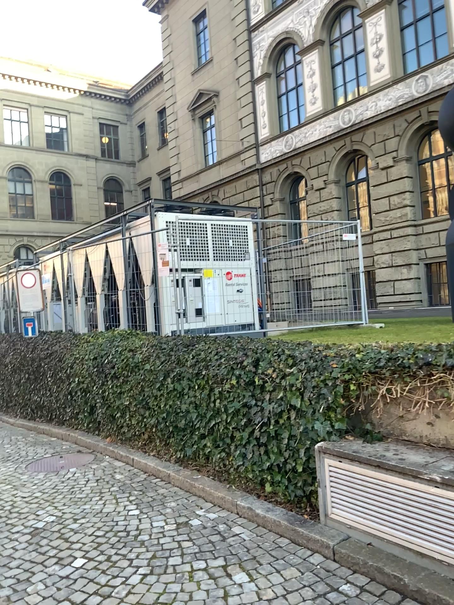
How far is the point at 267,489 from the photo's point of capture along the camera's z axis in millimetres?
3787

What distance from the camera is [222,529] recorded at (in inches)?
136

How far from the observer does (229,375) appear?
4387 millimetres

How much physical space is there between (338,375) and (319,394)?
20 centimetres

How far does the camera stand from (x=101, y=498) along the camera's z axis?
4.18m

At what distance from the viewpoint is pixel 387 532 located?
292 centimetres

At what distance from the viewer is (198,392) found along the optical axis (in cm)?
470

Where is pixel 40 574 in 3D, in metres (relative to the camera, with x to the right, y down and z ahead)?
(-1.15, 1.72, 3.11)

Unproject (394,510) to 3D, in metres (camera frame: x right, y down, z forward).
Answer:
(0.96, 1.23, 2.87)

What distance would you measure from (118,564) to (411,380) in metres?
2.17

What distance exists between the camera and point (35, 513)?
3990 millimetres

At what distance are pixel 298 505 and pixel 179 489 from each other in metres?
1.12

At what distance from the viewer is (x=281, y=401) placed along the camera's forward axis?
12.5 ft

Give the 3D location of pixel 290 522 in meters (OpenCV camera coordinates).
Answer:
(0.44, 1.53, 3.39)

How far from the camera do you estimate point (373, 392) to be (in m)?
3.37
